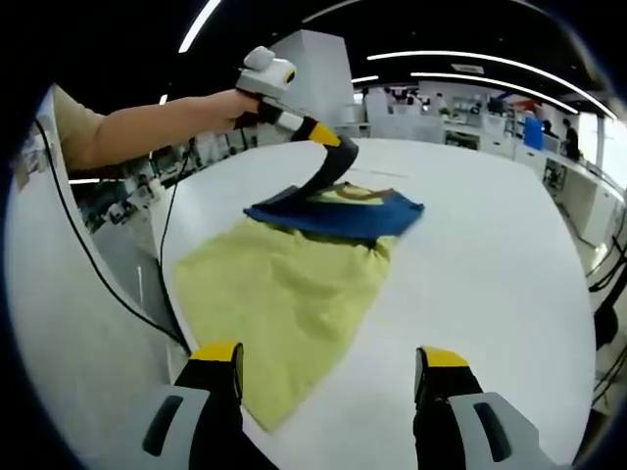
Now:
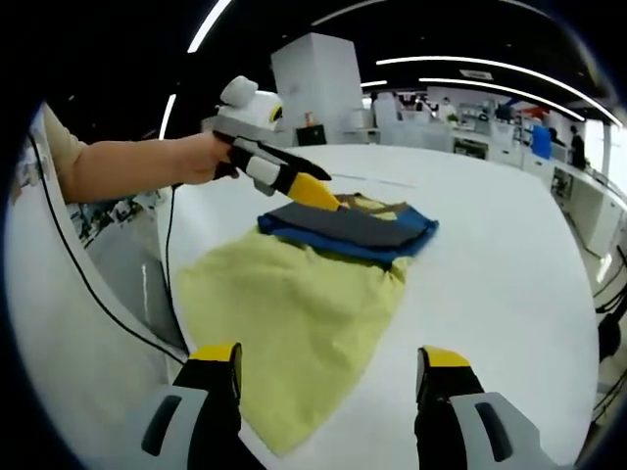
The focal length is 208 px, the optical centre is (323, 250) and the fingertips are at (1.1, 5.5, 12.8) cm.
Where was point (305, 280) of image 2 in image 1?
[294, 262]
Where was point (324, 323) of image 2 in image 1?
[312, 300]
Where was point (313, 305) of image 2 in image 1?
[302, 283]
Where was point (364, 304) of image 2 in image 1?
[351, 280]
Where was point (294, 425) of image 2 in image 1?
[282, 397]
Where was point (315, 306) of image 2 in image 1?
[304, 285]
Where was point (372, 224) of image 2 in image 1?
[359, 209]
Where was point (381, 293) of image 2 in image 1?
[366, 269]
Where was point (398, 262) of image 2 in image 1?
[382, 241]
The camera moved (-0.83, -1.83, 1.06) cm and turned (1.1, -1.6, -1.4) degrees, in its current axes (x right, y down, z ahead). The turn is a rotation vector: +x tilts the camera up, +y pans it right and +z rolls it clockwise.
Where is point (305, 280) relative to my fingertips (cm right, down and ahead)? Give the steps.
Same point in image 1: (294, 262)
Lens distortion: small
Without the rotation = (294, 262) rotated by (-1.1, 1.6, 1.4) degrees = (300, 265)
Parallax in y = 265 − 280 = -15 px
Pixels from centre = 265 − 250 = 15 px
Depth = (focal length × move down − pixels from centre × move ahead) ÷ parallax = (208 × (-1.83) − 15 × 1.06) ÷ (-15) = (-380.64 − 15.9) ÷ (-15) = -396.54 ÷ (-15) = 26.4 cm
Right of the camera = (x − centre x) × depth ÷ focal length = (305 − 323) × 26.4 ÷ 208 = -2.3 cm
Down from the camera = (y − centre y) × depth ÷ focal length = (280 − 250) × 26.4 ÷ 208 = 3.8 cm
Offset = (right, down, depth) − fingertips = (-2.3, 3.8, 26.4) − (1.1, 5.5, 12.8) = (-3.4, -1.7, 13.6) cm
Between the fingers? no
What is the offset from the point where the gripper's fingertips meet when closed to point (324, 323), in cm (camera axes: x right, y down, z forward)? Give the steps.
Same point in image 1: (312, 300)
Lens distortion: too large to triangulate
Depth by eye ≈ 20.1 cm
Right of the camera ≈ 0.1 cm
Down from the camera ≈ 7.4 cm
Offset = (right, down, depth) − fingertips = (0.1, 7.4, 20.1) − (1.1, 5.5, 12.8) = (-1.0, 1.9, 7.3) cm
Between the fingers? no
